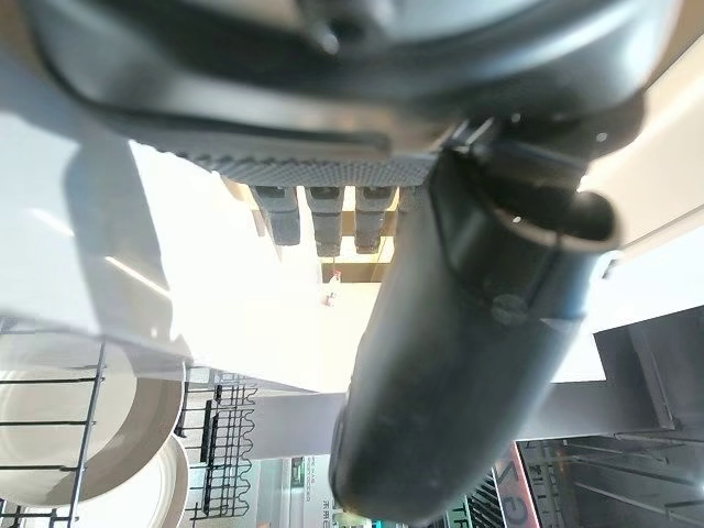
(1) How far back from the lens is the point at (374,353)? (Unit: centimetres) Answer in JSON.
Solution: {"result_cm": 7.1}
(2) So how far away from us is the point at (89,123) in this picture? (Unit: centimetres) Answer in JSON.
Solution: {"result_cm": 6.5}
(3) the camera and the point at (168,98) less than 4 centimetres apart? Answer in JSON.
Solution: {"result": false}
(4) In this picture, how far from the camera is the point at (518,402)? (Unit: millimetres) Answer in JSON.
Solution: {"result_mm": 65}
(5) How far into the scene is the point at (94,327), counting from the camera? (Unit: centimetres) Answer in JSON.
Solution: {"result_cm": 8.6}
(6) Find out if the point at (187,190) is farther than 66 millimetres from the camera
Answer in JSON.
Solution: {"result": true}
